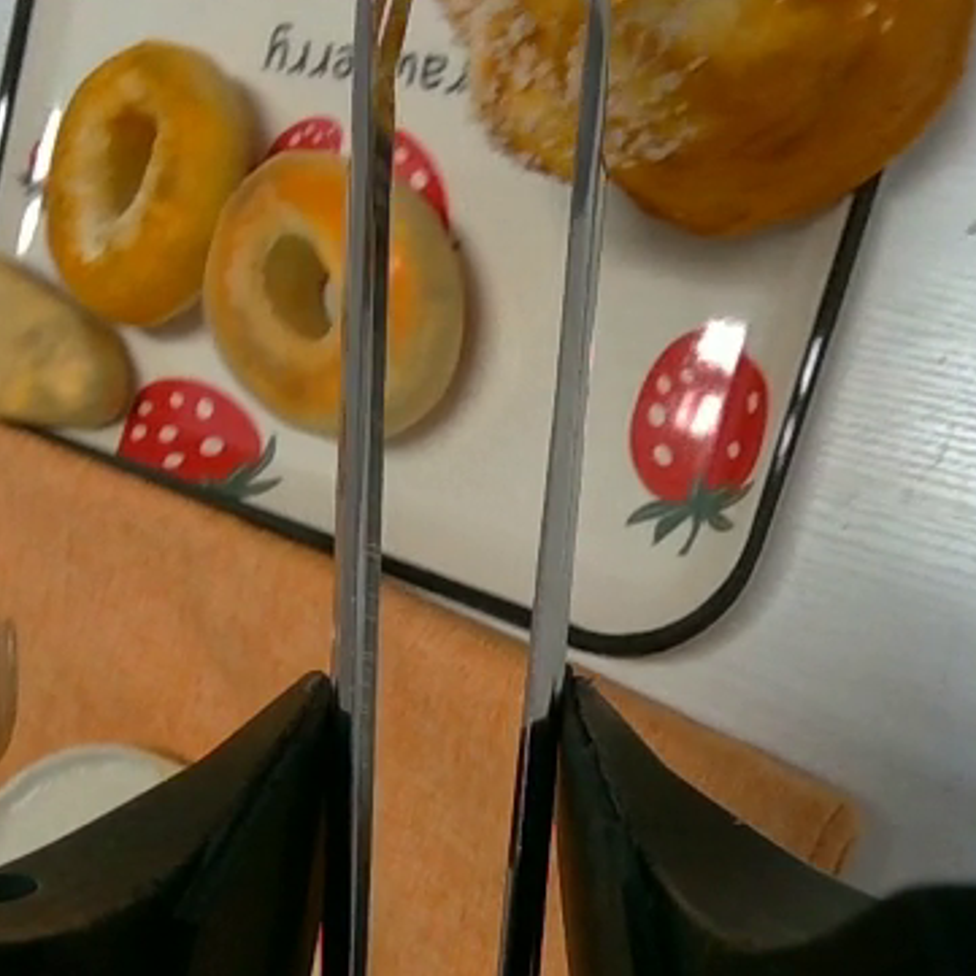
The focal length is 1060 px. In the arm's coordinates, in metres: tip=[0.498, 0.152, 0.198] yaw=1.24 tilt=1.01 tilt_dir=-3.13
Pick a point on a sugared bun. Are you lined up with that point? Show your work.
Sugared bun: at (763, 55)
Where the gripper would land if lowered straight down: (756, 664)
Offset right in the picture ≈ 0.024 m
Offset up in the picture ≈ 0.128 m
Picture right, in the arm's axes = (cos(yaw), sin(yaw)) = (cos(1.24), sin(1.24)) = (0.325, 0.946)
Picture up, in the arm's axes = (-sin(yaw), cos(yaw)) = (-0.946, 0.325)
Move = offset right × picture right + offset up × picture up = 0.024 × (0.325, 0.946) + 0.128 × (-0.946, 0.325) = (-0.113, 0.064) m
Target = tip + move = (0.498, 0.152) + (-0.113, 0.064) = (0.385, 0.216) m
Distance to move = √((-0.113)² + 0.064²) = 0.130 m
Lined up (within 0.02 m)? 0.130 ≥ 0.02, so no
